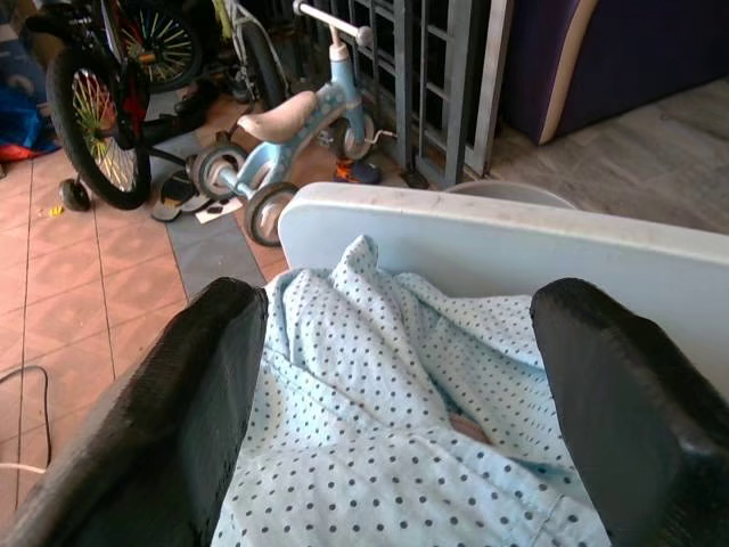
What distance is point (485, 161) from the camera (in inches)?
46.30

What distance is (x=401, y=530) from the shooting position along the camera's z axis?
0.517 feet

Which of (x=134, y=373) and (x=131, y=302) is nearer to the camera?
(x=134, y=373)

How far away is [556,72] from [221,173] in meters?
0.88

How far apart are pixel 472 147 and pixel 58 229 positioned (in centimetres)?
115.0

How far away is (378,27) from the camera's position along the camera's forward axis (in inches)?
45.44

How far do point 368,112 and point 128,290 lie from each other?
0.78m

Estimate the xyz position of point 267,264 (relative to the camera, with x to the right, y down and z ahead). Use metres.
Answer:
(-0.240, -0.010, 1.109)

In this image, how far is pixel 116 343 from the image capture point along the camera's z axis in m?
1.01

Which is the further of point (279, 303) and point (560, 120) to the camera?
point (560, 120)

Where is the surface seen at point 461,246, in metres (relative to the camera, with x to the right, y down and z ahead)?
(0.062, -0.015, 0.297)

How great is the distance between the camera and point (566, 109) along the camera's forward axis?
1184mm

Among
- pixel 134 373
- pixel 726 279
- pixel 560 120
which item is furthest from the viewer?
pixel 560 120

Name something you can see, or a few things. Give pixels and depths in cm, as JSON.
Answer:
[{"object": "bicycle wheel", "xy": [96, 115], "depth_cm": 120.3}, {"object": "dotted garment", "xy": [387, 410], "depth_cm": 20.3}]

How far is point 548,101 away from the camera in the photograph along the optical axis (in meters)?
1.15

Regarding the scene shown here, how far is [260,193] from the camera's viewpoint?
1.04 m

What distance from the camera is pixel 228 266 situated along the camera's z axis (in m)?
1.12

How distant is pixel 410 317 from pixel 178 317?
210 millimetres
